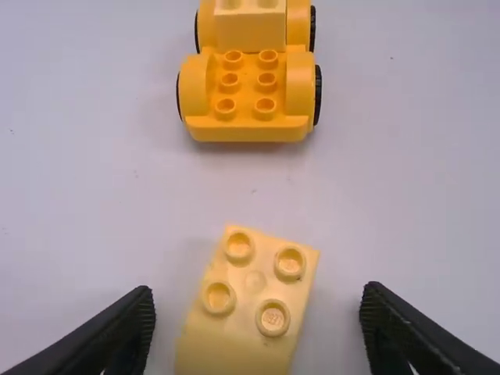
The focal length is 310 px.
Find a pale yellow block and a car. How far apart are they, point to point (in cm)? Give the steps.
Pale yellow block: at (256, 293), depth ~ 8.9 cm
Car: at (250, 128), depth ~ 12.3 cm
Gap across the image ~ 5.5 cm
Depth gap = 12.3 - 8.9 = 3.4 cm
Distance = sqrt(gap across the image**2 + depth gap**2) = sqrt(5.5**2 + 3.4**2) = 6.5 cm
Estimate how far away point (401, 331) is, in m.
0.07
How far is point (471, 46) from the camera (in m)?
0.17
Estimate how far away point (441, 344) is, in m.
0.06
